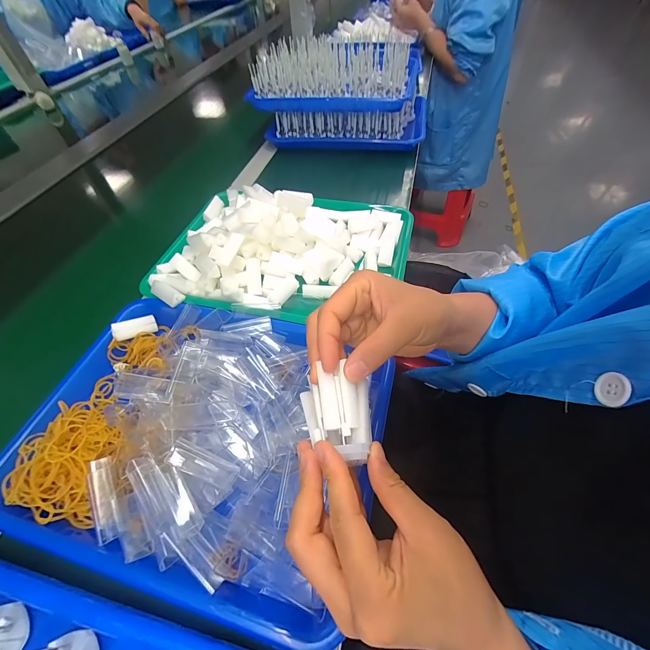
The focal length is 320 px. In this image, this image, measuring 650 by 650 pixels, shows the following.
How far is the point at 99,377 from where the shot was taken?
35.2 cm

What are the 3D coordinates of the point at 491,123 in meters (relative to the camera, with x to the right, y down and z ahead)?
(0.639, -0.774, 1.210)

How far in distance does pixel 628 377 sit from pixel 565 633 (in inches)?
5.42

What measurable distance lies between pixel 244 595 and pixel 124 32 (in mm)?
2268

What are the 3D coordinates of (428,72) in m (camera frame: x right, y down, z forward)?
(0.349, -0.850, 1.064)

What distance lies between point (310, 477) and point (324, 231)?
35.5 cm

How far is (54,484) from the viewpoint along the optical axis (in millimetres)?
270

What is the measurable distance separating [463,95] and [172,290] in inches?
48.11

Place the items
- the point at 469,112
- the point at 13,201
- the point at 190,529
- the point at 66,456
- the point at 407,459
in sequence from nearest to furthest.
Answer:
the point at 190,529, the point at 66,456, the point at 407,459, the point at 13,201, the point at 469,112

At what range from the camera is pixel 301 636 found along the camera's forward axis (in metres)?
0.204

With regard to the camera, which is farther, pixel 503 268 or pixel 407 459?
pixel 503 268

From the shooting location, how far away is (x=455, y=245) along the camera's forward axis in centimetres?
163.2

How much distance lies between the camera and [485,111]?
3.829 feet

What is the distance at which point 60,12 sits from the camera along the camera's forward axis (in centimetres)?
147.1

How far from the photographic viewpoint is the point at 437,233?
157.1cm

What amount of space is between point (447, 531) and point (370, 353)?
0.110m

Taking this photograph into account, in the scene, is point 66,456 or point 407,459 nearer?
point 66,456

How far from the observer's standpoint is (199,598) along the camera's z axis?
217mm

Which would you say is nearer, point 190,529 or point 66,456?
point 190,529

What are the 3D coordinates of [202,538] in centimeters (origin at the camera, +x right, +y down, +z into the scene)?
(-9.2, 16.1, 23.8)

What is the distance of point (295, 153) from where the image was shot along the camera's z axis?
69.6cm

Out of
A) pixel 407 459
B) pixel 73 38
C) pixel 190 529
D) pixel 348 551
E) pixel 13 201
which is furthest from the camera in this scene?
pixel 73 38

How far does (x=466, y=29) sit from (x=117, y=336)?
1.235 meters
